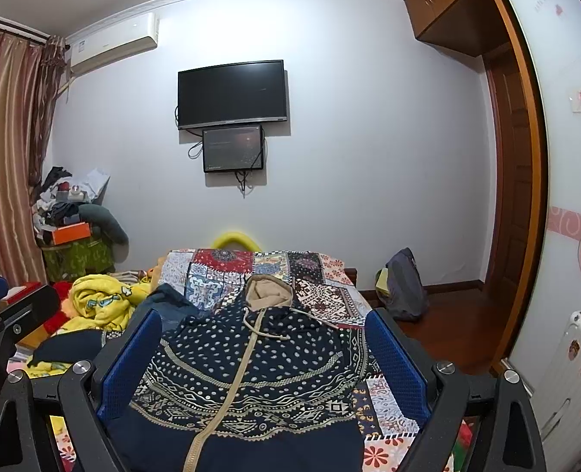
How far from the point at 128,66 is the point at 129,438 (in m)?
2.283

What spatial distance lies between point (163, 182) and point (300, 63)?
127.6 centimetres

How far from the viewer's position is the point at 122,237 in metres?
1.694

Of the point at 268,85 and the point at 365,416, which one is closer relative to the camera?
the point at 365,416

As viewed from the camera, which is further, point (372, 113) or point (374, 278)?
point (374, 278)

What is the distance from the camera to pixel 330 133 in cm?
165.9

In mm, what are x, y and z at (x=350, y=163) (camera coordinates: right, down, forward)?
(409, -484, 1705)

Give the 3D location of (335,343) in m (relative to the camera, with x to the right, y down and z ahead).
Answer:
(0.103, 0.233, 0.548)

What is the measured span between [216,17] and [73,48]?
1311mm

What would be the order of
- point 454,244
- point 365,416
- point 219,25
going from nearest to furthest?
point 365,416 < point 219,25 < point 454,244

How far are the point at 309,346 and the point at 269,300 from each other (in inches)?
7.71

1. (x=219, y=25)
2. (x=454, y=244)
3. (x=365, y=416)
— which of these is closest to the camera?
(x=365, y=416)

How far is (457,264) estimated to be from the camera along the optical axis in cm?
189.7

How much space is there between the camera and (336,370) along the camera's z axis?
465 mm

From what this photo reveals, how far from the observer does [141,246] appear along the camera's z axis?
5.848 feet

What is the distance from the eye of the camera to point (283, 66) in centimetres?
148.3

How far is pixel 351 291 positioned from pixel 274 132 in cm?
116.5

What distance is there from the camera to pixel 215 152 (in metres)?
1.589

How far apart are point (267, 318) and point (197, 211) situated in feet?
4.371

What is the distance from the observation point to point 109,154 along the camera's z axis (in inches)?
63.83

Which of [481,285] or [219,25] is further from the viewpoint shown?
[481,285]

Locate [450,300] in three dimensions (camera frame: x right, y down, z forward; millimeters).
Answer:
(1283, 498, 1797)

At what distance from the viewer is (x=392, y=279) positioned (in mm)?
1681
